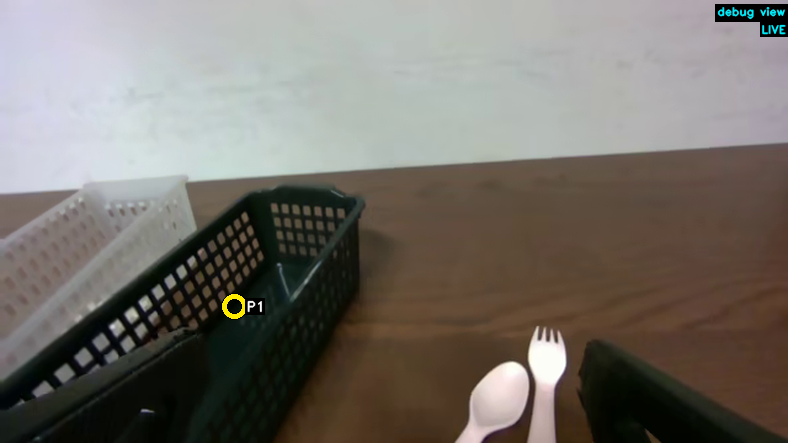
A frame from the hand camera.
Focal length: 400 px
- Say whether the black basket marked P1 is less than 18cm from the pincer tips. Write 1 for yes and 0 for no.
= 0
